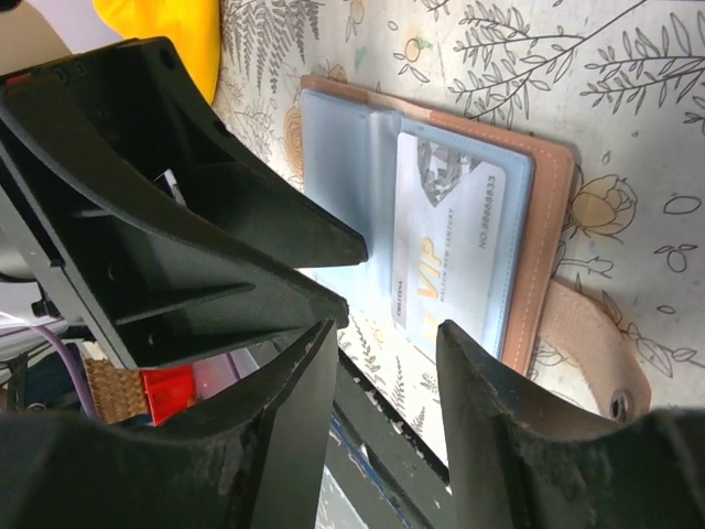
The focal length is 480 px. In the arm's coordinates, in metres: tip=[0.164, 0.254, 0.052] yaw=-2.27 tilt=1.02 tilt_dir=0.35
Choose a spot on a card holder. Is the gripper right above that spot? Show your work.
Card holder: at (353, 131)
Where the gripper would land: (473, 294)
Gap right in the picture: about -0.071 m
Gap up in the picture: about 0.047 m
Picture right, in the arm's axes = (cos(yaw), sin(yaw)) = (cos(-2.27), sin(-2.27)) = (-0.644, -0.765)
Picture up, in the arm's axes = (-sin(yaw), cos(yaw)) = (0.765, -0.644)
Move = gap right * picture right + gap up * picture up = -0.071 * (-0.644, -0.765) + 0.047 * (0.765, -0.644) = (0.082, 0.024) m
Goal = tip + move = (0.164, 0.254) + (0.082, 0.024) = (0.246, 0.278) m
Distance to move = sqrt(0.082^2 + 0.024^2) = 0.085 m
Lined up (within 0.02 m)? 0.085 >= 0.02, so no
